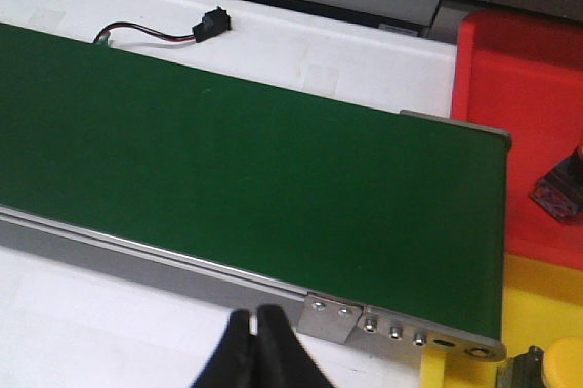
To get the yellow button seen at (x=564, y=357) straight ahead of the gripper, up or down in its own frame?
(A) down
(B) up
A
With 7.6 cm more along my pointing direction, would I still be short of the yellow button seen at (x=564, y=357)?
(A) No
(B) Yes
B
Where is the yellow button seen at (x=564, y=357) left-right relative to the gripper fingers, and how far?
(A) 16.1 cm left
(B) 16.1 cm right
B
